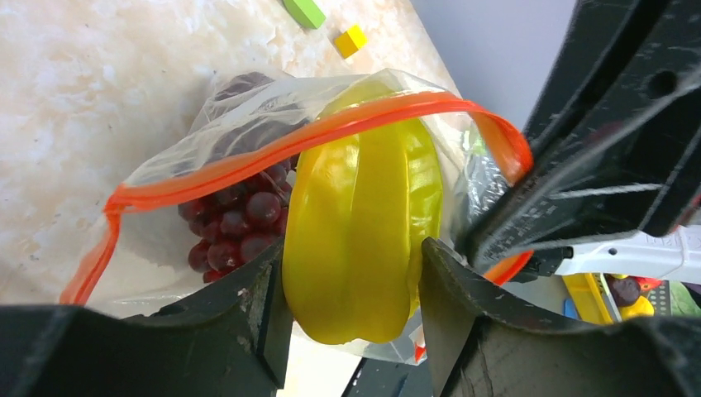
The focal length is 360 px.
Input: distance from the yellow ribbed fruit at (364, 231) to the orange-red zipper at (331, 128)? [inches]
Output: 1.4
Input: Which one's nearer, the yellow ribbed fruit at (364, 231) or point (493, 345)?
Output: point (493, 345)
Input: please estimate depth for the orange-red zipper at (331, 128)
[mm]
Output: 103
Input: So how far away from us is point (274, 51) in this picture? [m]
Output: 0.363
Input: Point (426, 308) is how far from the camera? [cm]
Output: 12.5
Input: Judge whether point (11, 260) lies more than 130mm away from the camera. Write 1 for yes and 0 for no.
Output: 1
